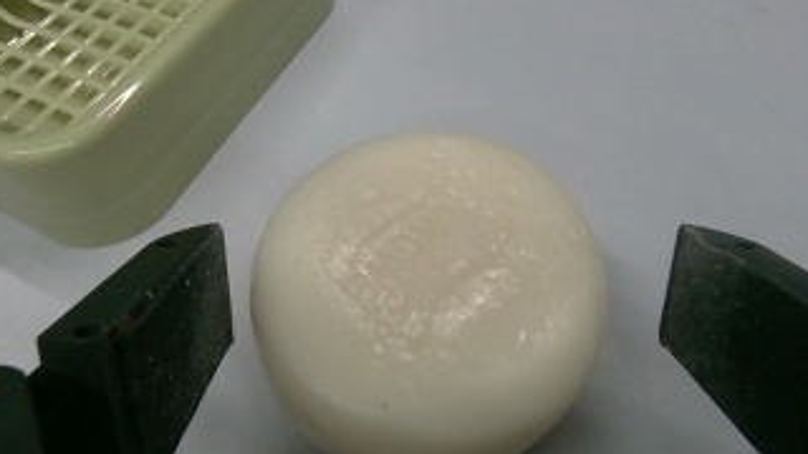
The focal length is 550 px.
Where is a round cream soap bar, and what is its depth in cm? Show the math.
Position in the image: (430, 301)
Edges: (303, 428), (551, 180)
Apparent size = √((551 - 303)² + (428 - 180)²) = 351 px
Actual size ≈ 6.3 cm
Depth = focal length × actual size / apparent size = 550 × 6.3 / 351 = 9.9 cm
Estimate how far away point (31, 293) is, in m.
0.132
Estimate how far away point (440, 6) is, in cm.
18.5
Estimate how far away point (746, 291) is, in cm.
7.6
